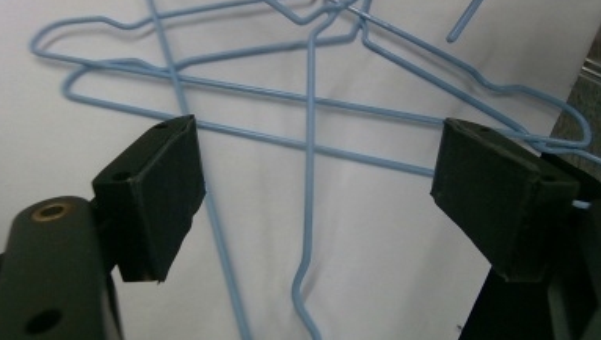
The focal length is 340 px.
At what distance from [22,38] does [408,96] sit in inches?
11.58

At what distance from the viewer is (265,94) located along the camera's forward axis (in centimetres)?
24.3

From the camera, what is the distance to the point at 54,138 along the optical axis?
0.735ft

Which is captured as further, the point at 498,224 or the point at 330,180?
the point at 330,180

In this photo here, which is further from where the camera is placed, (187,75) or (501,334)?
(187,75)

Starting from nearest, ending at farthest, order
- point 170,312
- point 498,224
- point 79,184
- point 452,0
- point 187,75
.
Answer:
point 498,224 < point 170,312 < point 79,184 < point 187,75 < point 452,0

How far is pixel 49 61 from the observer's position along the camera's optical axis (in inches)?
9.82

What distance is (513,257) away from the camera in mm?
79

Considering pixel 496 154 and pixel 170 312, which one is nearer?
pixel 496 154

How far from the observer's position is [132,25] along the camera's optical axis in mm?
263

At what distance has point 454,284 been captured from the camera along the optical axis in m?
0.194

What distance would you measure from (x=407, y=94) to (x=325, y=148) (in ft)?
0.247

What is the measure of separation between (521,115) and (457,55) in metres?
0.065

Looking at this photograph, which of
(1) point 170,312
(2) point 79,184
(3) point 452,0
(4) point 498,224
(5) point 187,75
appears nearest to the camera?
(4) point 498,224

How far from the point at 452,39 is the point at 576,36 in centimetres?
10.0

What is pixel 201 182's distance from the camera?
11.0 cm

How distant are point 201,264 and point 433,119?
17.8 centimetres

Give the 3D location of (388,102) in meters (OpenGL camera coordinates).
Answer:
(0.063, 0.048, -0.243)

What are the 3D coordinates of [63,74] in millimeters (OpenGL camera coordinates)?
(-172, 70, -245)

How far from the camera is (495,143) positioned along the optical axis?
8.7 cm

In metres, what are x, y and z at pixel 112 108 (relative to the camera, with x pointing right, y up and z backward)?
(-0.131, 0.042, -0.235)

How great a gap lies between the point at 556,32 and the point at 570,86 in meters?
0.054

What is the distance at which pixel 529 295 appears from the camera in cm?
19.3
